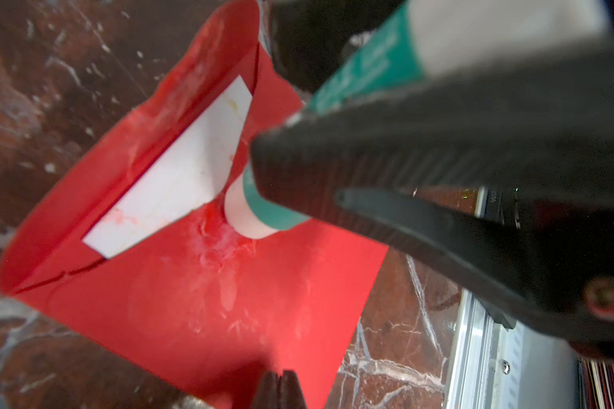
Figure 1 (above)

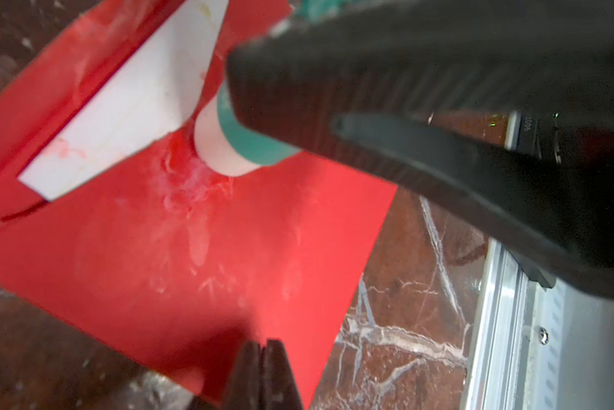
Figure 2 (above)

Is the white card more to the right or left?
left
